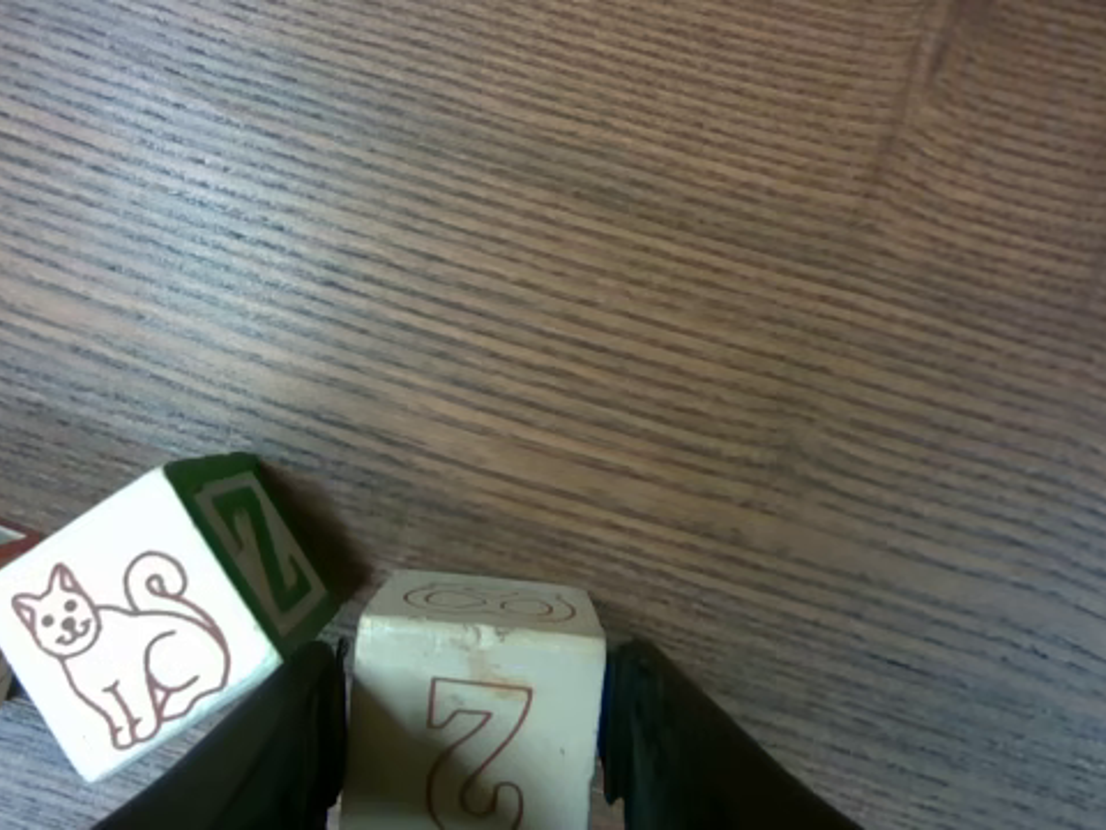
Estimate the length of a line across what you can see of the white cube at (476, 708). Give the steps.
Real size ≈ 2.8 cm
Edges: (351, 697), (596, 719)
Size in pixels = √((596 − 351)² + (719 − 697)²) = 246 px
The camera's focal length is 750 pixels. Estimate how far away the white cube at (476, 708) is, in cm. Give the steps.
Distance from the camera = focal length × real size ÷ size in pixels = 750 × 2.8 ÷ 246 = 8.5 cm
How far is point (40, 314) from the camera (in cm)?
12.3
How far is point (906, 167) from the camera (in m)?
0.115
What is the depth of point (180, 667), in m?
0.092
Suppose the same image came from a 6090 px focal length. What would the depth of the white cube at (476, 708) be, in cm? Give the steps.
Distance from the camera = focal length × real size ÷ size in pixels = 6090 × 2.8 ÷ 246 = 69.3 cm
